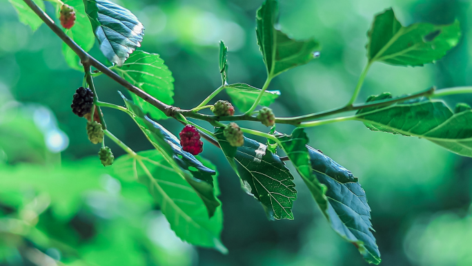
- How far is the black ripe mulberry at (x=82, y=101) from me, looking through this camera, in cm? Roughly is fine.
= 26
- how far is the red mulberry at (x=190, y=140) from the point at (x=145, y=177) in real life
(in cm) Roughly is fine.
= 10
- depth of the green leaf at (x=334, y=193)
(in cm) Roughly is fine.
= 25
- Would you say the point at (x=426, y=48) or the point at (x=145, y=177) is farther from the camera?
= point at (x=145, y=177)
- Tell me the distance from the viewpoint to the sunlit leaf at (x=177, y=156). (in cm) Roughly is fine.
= 23
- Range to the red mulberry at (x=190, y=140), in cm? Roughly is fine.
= 25
